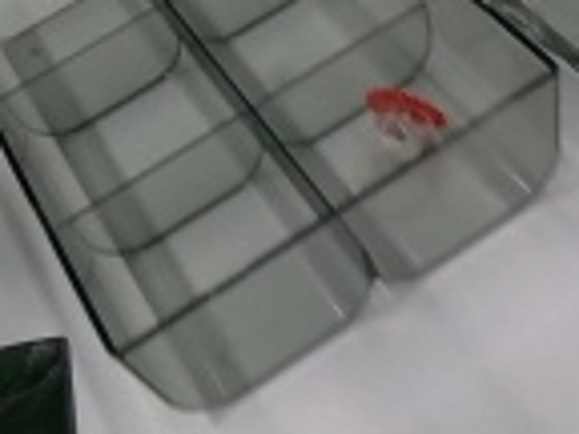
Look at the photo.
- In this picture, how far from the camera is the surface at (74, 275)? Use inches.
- 8.4 in
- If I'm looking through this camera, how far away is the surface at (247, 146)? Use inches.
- 10.4 in
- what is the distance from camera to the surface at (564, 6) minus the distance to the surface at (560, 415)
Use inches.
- 3.0 in
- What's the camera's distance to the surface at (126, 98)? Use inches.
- 12.2 in
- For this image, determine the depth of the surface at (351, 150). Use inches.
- 10.6 in
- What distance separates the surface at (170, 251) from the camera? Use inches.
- 10.6 in
